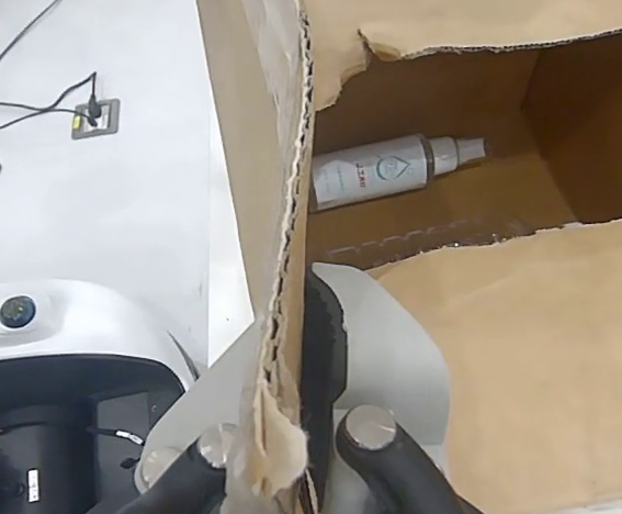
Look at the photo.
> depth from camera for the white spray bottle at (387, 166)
I'd estimate 38.3 cm.
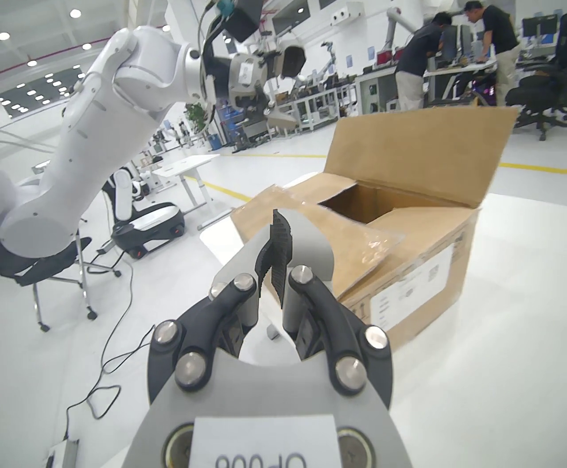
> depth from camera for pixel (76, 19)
I'd estimate 455.2 cm.
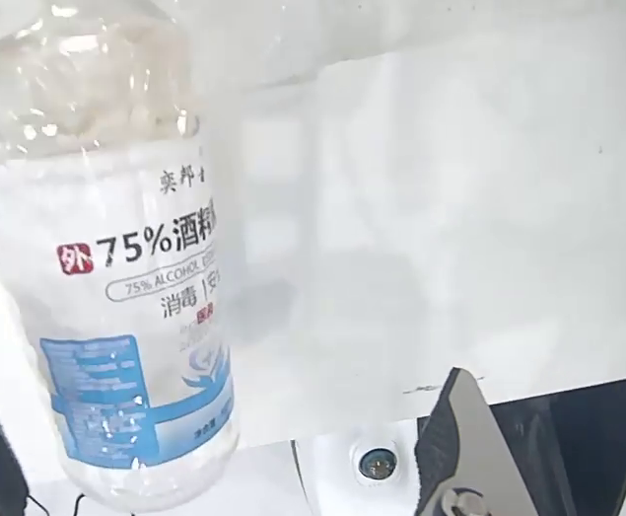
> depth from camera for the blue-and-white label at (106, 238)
I'd estimate 10.2 cm.
